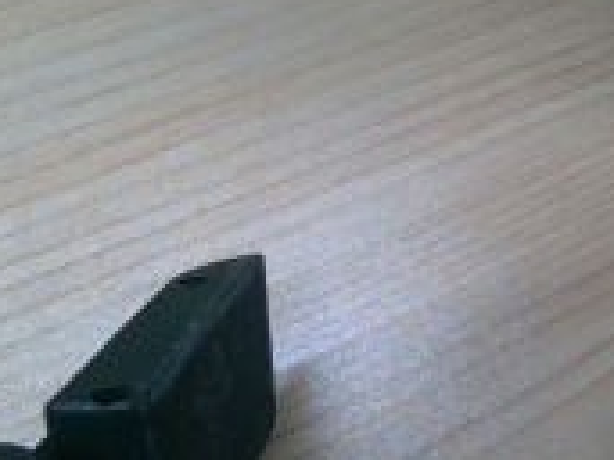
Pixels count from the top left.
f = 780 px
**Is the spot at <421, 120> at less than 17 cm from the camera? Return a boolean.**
True

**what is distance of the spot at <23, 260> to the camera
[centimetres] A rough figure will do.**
Around 13 cm.

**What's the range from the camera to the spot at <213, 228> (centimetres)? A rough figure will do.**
Somewhere near 12 cm.

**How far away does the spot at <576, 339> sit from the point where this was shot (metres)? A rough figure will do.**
Approximately 0.10 m.

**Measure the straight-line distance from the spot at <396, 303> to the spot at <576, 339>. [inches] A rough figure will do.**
About 1 in apart.

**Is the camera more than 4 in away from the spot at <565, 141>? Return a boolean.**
True

